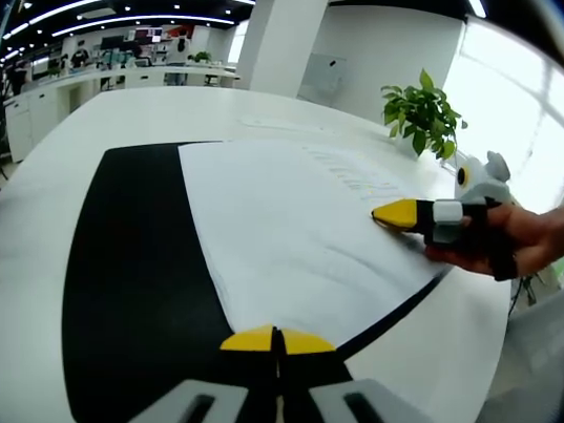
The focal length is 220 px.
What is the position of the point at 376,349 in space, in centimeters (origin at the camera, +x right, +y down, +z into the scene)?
(6.8, 9.5, 12.3)

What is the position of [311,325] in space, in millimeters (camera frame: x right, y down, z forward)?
(19, 71, 124)

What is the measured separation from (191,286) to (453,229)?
0.24 m

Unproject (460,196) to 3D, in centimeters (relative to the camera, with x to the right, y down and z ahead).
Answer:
(22.4, -2.3, 21.1)

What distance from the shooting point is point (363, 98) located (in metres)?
2.55

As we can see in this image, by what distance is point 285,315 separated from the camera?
12.6 cm

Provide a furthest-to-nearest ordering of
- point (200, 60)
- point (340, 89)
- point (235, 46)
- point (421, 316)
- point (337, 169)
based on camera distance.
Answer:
point (235, 46), point (200, 60), point (340, 89), point (337, 169), point (421, 316)

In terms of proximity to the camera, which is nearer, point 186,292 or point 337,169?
point 186,292

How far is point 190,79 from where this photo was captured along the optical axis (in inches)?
149.70

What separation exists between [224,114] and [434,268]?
495 mm

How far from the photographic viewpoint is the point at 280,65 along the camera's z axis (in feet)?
7.98

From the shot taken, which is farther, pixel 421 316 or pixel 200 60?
pixel 200 60

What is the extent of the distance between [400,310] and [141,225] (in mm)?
229

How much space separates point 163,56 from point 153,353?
4.99 meters

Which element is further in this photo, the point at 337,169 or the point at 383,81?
the point at 383,81

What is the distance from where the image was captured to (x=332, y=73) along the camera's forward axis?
2.80 metres

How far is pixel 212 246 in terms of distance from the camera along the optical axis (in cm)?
15.8

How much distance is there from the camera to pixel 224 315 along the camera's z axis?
4.68 inches

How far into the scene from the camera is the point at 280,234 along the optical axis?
185 millimetres

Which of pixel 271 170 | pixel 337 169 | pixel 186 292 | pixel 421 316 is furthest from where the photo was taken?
pixel 337 169

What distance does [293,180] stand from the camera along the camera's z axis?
0.27 m

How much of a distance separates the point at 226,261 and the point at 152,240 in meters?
0.06

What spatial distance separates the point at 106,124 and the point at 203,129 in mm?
212
